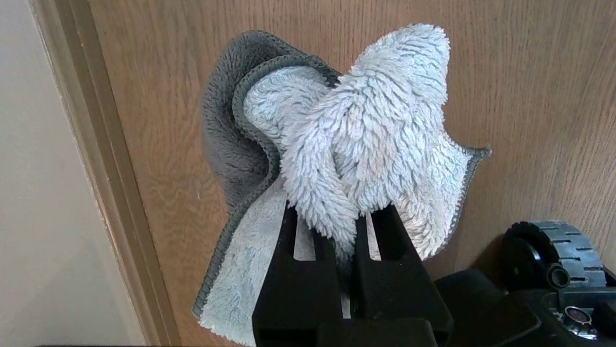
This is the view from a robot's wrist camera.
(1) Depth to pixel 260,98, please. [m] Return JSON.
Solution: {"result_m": 0.127}
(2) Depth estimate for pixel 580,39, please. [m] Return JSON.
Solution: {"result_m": 0.423}
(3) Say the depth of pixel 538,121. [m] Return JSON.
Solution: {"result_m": 0.467}
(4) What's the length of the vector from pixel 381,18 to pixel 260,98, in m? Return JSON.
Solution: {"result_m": 0.345}
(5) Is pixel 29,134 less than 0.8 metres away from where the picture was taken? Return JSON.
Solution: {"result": true}
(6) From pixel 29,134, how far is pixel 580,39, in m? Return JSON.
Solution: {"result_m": 0.640}
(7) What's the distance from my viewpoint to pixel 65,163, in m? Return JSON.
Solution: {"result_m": 0.373}
